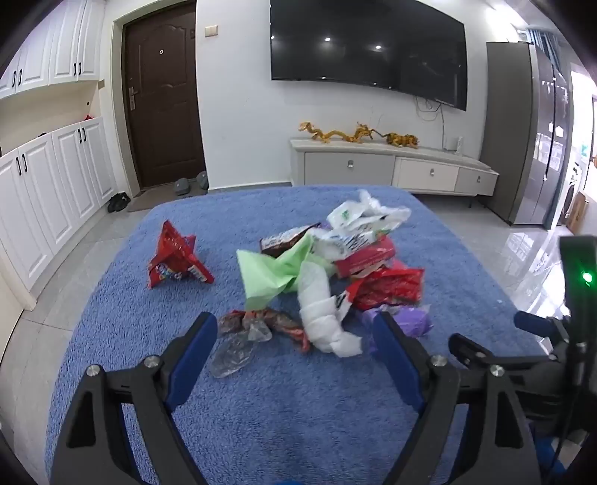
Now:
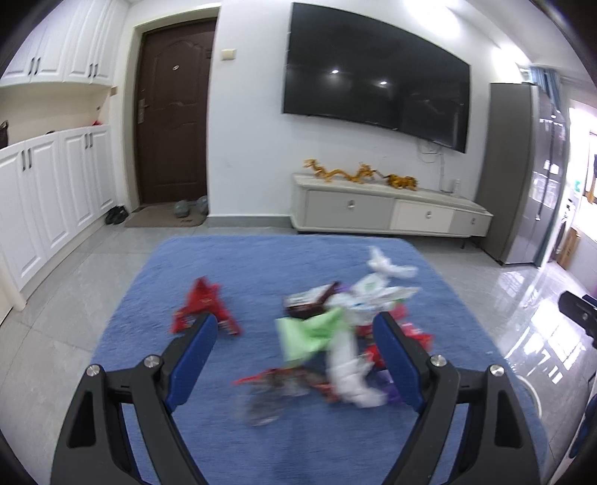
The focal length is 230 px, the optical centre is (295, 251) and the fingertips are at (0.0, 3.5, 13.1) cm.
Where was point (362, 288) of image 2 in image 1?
[336, 219]
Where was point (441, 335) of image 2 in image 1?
[443, 279]
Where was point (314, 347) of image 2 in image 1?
[283, 284]
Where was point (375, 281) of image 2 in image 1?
[350, 208]
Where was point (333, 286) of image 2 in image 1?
[313, 226]
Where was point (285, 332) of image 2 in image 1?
[245, 263]
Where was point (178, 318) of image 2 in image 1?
[151, 269]
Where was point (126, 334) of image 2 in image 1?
[109, 295]
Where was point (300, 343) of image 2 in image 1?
[267, 279]
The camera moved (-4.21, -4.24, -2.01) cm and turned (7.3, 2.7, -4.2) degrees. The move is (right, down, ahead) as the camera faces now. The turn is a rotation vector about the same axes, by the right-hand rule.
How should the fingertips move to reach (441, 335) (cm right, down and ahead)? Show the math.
Same point in image 1: (443, 279)
Lens distortion: too large to triangulate
Depth by eye ≈ 26.6 cm
Right of the camera ≈ 21.0 cm
Down from the camera ≈ 12.1 cm
Offset = (right, down, depth) − fingertips = (21.0, 12.1, 26.6) − (0.0, 3.5, 13.1) = (21.0, 8.6, 13.5) cm
Between the fingers? no
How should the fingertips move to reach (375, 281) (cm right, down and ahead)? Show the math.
Same point in image 1: (350, 208)
Lens distortion: too large to triangulate
Depth by eye ≈ 24.1 cm
Right of the camera ≈ 8.8 cm
Down from the camera ≈ 3.3 cm
Offset = (right, down, depth) − fingertips = (8.8, 3.3, 24.1) − (0.0, 3.5, 13.1) = (8.8, -0.2, 11.0) cm
Between the fingers? no
